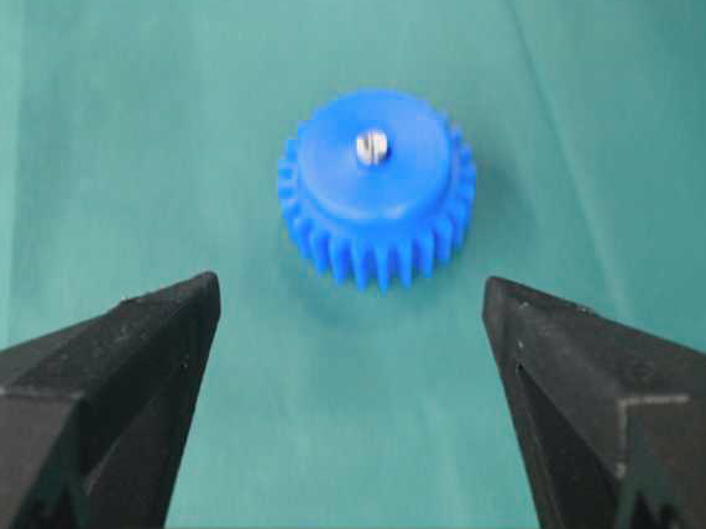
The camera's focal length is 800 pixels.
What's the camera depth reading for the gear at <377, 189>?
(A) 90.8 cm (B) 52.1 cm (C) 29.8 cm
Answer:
C
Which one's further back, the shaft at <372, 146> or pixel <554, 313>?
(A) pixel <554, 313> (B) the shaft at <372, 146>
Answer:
B
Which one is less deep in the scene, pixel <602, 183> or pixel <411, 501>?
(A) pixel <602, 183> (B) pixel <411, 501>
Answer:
B
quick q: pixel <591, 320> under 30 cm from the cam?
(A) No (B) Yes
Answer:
B
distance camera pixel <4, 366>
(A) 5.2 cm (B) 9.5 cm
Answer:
B
